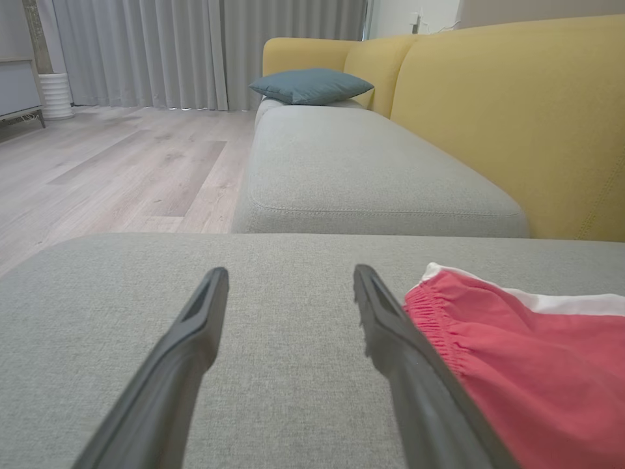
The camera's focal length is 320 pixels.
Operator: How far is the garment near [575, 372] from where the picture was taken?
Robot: 15.7 cm
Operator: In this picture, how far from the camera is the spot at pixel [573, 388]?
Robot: 15.2 cm
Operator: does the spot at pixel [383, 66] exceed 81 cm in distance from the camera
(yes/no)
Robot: yes
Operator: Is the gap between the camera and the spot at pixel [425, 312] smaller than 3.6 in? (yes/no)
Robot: no
